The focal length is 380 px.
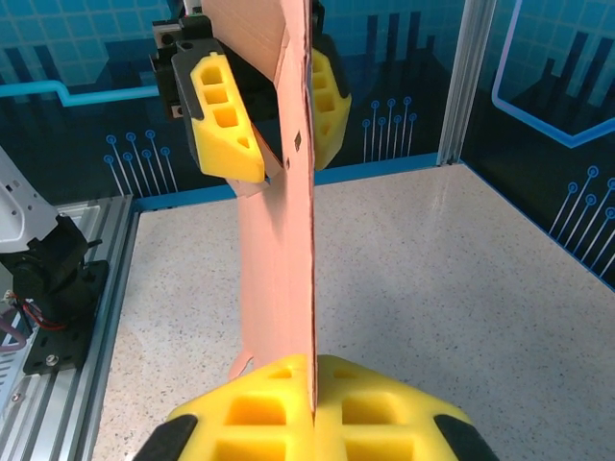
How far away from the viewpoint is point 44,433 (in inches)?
16.22

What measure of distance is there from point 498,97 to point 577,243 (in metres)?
0.321

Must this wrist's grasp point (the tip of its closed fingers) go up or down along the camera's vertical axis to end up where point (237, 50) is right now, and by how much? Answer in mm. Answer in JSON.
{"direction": "up", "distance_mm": 135}

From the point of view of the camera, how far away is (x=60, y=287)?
0.481 meters

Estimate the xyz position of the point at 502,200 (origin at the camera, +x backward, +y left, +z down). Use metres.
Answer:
(-0.732, -0.378, -0.067)

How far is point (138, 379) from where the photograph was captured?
458 mm

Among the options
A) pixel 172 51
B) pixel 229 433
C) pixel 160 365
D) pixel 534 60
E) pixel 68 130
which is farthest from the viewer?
pixel 68 130

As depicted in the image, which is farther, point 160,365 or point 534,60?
point 534,60

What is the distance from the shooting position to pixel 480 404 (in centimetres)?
42.0

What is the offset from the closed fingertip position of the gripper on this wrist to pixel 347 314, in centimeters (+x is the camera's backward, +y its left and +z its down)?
(-43.5, -5.3, 7.8)

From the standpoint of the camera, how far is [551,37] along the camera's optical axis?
23.88 inches

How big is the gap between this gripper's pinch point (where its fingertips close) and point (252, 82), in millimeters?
186

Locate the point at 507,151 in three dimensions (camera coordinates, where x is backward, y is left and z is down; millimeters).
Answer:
(-740, -394, -165)

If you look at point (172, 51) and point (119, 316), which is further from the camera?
point (119, 316)

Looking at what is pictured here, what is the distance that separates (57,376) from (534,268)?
69.1 centimetres

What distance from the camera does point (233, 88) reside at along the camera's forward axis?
0.179 metres

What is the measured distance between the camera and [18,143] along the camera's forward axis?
686 millimetres

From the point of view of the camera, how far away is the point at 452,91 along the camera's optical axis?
816mm

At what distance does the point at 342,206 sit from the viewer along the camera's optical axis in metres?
0.737

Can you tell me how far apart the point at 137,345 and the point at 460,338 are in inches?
16.77

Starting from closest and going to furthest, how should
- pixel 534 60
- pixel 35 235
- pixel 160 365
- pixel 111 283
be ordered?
pixel 35 235 → pixel 160 365 → pixel 111 283 → pixel 534 60

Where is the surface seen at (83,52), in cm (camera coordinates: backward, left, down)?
(-62.5, 37.9, -30.6)

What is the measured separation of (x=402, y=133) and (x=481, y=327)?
513mm

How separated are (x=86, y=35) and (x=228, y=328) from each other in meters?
0.532

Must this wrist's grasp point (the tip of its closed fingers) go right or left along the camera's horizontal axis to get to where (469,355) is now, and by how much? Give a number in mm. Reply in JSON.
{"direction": "right", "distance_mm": 200}

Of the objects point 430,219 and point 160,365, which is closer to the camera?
point 160,365

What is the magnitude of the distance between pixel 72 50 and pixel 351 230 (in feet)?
1.836
